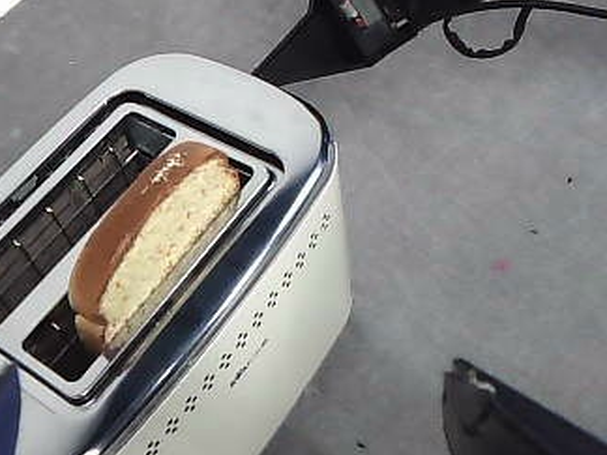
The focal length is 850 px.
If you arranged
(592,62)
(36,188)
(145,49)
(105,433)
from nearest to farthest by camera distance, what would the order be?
(105,433), (36,188), (592,62), (145,49)

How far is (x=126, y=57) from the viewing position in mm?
760

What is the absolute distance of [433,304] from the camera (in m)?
0.59

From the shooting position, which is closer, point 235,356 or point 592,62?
point 235,356

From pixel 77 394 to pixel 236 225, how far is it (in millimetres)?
110

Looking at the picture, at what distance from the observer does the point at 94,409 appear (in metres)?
0.37

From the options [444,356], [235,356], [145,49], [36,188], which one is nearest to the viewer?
[235,356]

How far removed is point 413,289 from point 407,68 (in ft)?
0.71

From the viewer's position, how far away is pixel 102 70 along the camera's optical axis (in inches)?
29.67

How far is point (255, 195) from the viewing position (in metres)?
0.42

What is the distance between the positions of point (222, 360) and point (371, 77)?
0.38m

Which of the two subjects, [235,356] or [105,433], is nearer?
[105,433]

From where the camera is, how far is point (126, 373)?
37.4 cm

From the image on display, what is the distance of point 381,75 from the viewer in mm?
719

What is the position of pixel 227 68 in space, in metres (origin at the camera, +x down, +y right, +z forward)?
(-0.091, -0.043, 0.481)

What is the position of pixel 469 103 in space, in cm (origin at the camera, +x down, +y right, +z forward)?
(-9.9, 13.1, 69.0)

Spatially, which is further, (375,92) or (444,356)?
(375,92)

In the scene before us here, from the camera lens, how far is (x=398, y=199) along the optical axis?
0.64 metres

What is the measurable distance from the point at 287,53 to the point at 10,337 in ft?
0.99

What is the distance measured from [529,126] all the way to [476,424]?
58.0 centimetres

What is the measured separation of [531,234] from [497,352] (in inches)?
3.81

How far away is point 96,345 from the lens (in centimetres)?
38.3

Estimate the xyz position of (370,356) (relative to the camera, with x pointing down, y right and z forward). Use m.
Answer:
(0.086, 0.044, 0.568)
